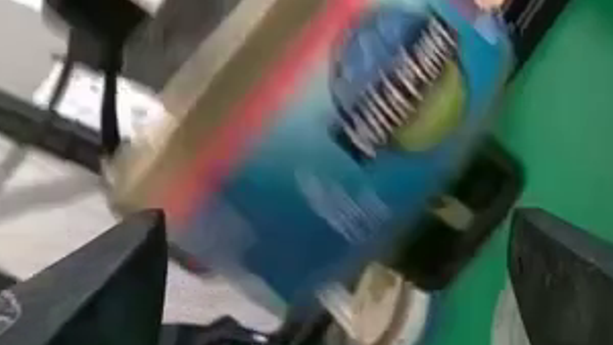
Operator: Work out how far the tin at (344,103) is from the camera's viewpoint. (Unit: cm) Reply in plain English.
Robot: The tin at (344,103) sits 10.7 centimetres from the camera.
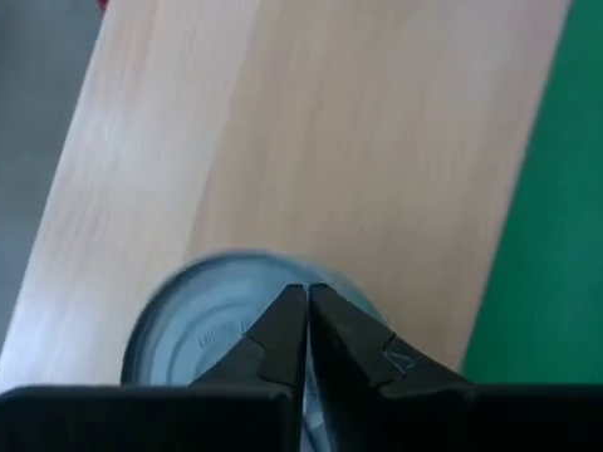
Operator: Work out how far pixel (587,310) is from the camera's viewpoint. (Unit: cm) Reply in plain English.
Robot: Pixel (587,310) sits 24.0 centimetres from the camera.
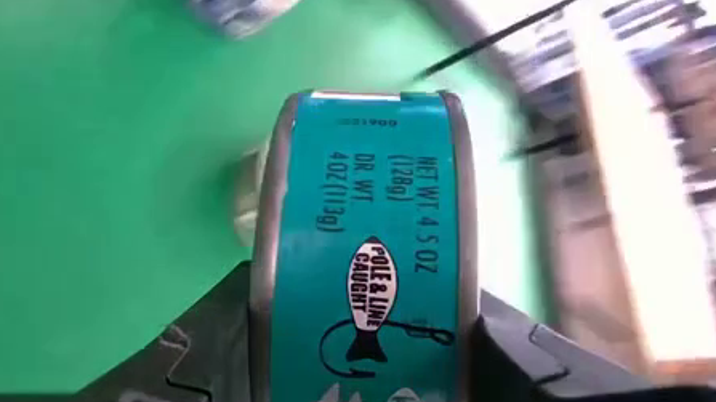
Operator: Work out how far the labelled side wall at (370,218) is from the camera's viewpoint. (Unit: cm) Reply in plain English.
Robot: The labelled side wall at (370,218) sits 8.3 centimetres from the camera.
